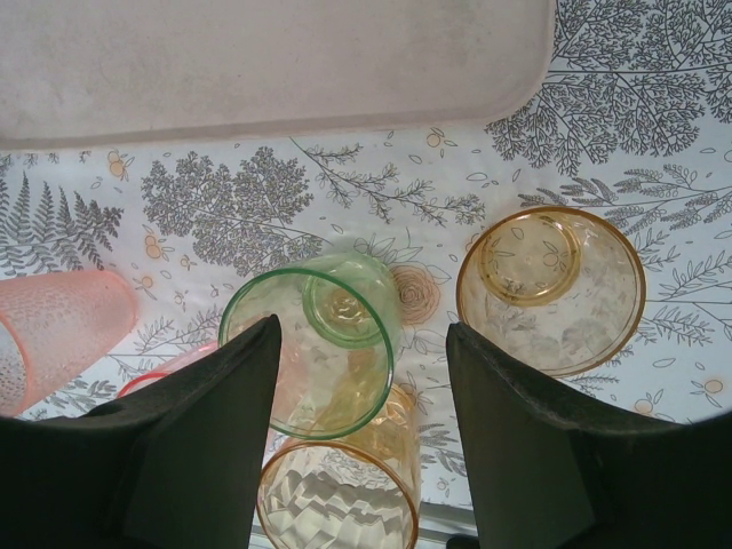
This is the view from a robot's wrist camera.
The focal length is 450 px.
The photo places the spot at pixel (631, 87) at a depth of 22.5 cm.
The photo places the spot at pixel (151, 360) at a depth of 33.6 cm.
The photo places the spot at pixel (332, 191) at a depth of 27.2 cm.
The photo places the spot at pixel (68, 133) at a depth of 30.0 cm.
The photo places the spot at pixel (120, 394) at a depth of 23.0 cm.
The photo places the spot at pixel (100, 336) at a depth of 28.5 cm.
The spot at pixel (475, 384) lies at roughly 11.0 cm from the camera.
